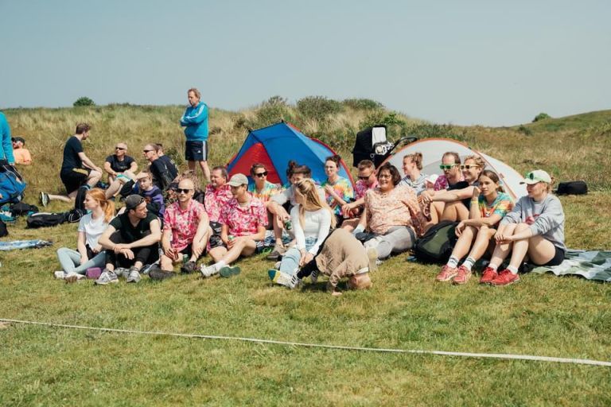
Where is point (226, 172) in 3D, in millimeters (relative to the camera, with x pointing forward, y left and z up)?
(8109, 1081, 418)

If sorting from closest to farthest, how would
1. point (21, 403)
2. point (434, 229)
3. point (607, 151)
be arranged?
point (21, 403) < point (434, 229) < point (607, 151)

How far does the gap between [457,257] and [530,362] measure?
215 cm

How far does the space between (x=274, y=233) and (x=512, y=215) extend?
286 cm

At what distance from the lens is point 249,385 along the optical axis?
12.0 feet

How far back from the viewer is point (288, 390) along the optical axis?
3.57m

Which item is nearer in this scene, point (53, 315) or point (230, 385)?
point (230, 385)

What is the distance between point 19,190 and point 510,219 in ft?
27.6

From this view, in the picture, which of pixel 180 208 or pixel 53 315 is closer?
pixel 53 315

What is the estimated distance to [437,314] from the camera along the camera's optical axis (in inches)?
186

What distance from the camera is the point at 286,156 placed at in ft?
32.7

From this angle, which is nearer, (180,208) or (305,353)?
(305,353)

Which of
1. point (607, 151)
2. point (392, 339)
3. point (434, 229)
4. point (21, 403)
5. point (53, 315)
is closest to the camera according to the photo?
point (21, 403)

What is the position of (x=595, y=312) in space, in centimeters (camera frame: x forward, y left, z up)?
(453, -221, -83)

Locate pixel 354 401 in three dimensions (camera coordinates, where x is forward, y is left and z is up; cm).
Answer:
(338, -28, -113)

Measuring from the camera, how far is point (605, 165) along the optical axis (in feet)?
40.7

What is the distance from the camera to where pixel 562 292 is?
5055 mm

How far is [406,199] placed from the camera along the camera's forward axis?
22.4 feet

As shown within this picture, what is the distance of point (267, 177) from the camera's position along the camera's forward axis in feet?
33.5

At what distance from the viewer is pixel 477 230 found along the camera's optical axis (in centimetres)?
595

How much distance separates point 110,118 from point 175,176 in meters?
9.35

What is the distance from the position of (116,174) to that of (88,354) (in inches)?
264

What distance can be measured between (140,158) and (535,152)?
9.86m
